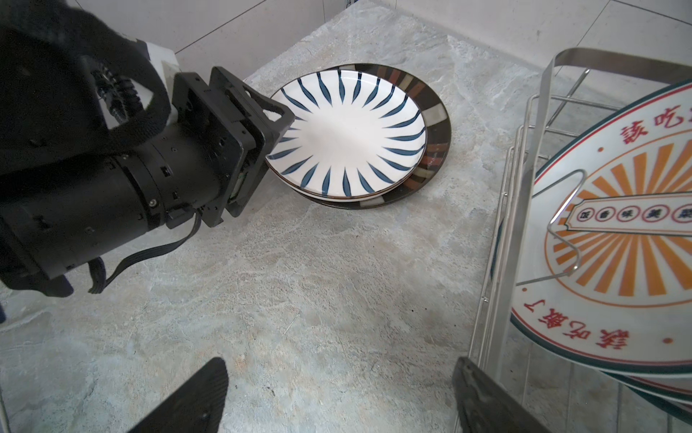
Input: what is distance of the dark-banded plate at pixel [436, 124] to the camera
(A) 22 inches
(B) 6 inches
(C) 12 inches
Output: (C)
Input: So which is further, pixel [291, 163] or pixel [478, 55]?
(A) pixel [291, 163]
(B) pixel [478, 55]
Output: (B)
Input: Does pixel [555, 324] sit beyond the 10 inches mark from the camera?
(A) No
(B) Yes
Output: (A)
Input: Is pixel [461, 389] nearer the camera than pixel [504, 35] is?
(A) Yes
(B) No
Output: (A)
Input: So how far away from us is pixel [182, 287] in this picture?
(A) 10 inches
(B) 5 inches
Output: (A)
